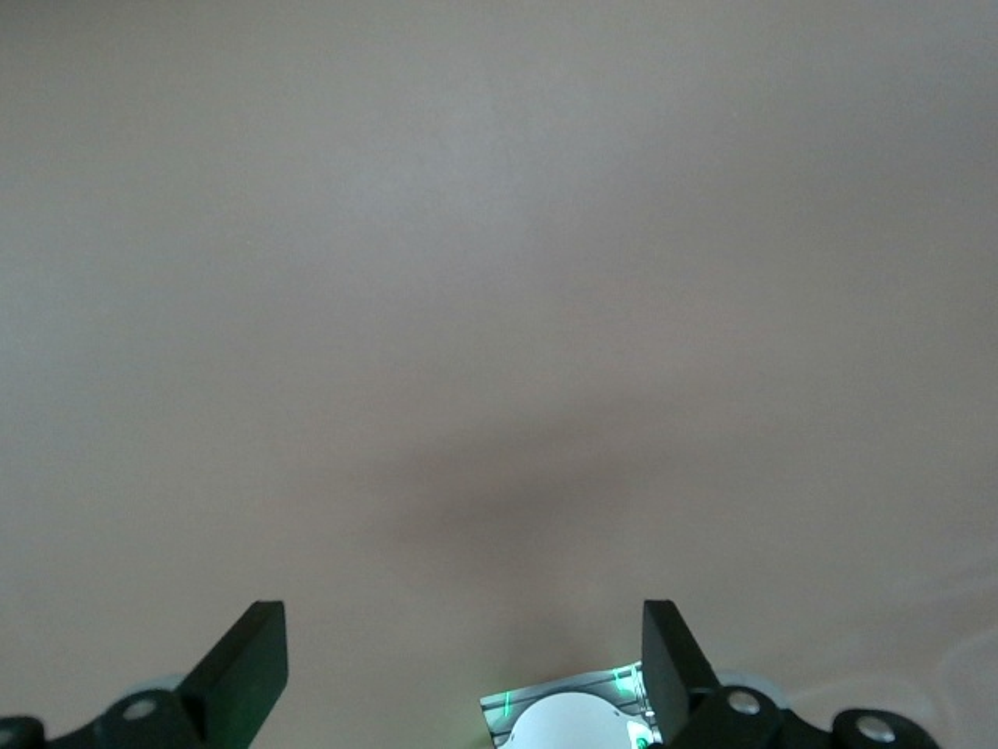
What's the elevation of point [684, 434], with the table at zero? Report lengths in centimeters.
0.0
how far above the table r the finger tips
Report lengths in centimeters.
46.1
